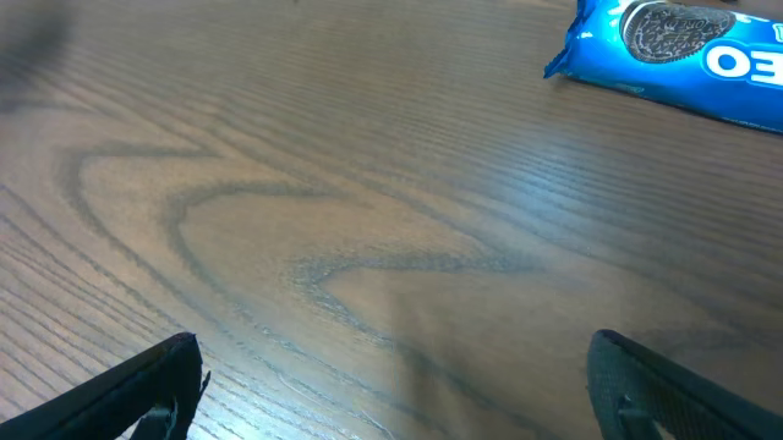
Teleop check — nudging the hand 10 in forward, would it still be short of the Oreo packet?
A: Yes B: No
B
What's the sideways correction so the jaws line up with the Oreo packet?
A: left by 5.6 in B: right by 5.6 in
B
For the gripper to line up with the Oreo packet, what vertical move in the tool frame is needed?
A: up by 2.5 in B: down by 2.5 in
A
